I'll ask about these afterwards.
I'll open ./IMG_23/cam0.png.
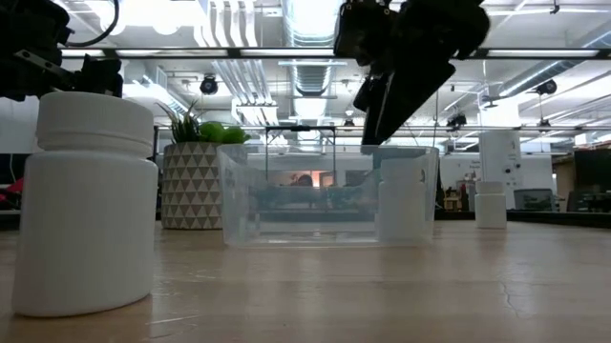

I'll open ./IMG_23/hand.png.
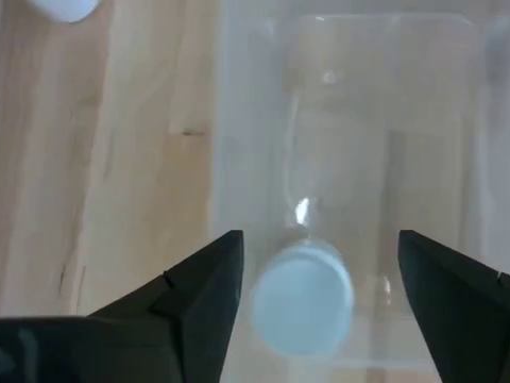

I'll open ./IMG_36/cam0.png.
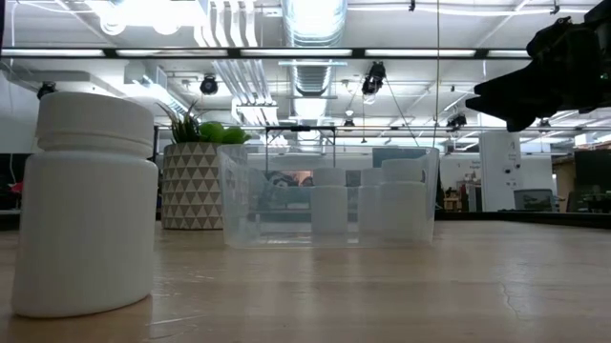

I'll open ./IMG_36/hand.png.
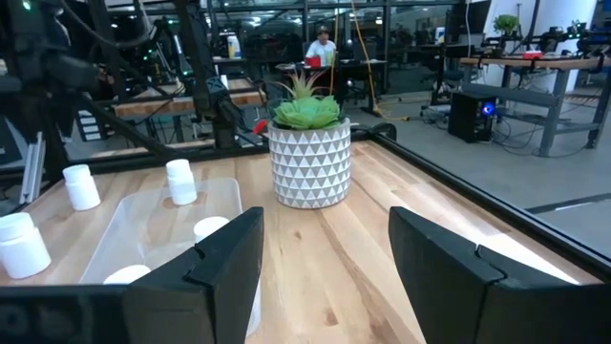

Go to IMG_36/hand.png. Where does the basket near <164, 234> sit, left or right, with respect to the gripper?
Left.
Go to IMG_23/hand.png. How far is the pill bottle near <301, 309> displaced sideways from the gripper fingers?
Left by 0.9 cm.
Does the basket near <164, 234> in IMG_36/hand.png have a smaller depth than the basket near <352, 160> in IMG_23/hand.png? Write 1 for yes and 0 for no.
0
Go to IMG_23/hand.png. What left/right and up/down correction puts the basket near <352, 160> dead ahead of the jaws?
Right by 2.1 cm; up by 0.2 cm.
